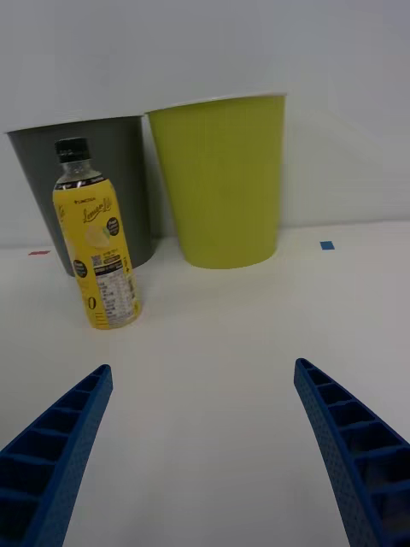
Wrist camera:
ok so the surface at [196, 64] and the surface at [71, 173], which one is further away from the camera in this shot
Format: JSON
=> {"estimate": "surface at [196, 64]"}
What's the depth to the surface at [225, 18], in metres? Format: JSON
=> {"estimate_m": 0.499}
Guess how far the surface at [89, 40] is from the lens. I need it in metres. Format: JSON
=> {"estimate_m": 0.532}
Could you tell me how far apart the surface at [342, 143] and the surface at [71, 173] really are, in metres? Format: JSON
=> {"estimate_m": 0.452}
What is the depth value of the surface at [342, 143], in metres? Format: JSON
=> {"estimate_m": 0.565}
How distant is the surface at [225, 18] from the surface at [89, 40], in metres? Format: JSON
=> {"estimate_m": 0.220}
